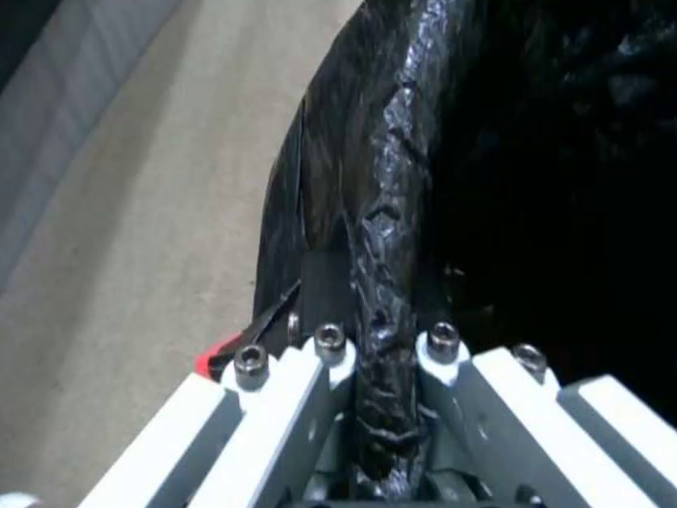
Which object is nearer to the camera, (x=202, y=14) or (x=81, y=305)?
(x=81, y=305)

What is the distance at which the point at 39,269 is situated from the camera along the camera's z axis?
21.43 inches

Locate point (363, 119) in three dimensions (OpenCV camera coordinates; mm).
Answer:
(7, -28, 110)

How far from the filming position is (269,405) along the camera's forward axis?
78mm

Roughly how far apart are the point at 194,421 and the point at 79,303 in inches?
21.70

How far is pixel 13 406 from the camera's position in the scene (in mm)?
461

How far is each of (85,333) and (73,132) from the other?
0.286m

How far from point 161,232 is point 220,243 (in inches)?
3.65

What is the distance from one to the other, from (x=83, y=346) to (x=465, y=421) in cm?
54.1

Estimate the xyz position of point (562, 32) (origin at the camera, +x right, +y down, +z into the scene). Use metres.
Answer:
(0.089, -0.066, 0.158)

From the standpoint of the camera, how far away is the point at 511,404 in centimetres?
7.5

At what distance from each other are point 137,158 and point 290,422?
2.172 feet

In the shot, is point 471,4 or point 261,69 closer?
point 471,4

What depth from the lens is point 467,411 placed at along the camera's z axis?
8.9cm

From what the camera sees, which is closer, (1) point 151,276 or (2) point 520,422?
(2) point 520,422

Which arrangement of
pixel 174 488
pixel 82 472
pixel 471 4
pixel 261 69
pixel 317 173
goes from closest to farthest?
pixel 174 488 < pixel 471 4 < pixel 317 173 < pixel 82 472 < pixel 261 69

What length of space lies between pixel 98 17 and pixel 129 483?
75.9 cm

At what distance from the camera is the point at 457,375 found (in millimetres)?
91

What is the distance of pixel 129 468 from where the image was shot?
6.6 cm

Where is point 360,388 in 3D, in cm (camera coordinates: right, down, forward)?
(0.5, 2.4, 9.3)

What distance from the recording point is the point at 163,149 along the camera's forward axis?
25.31 inches

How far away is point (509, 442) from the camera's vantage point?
0.076 m

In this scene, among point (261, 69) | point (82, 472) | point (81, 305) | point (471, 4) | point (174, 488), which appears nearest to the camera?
point (174, 488)
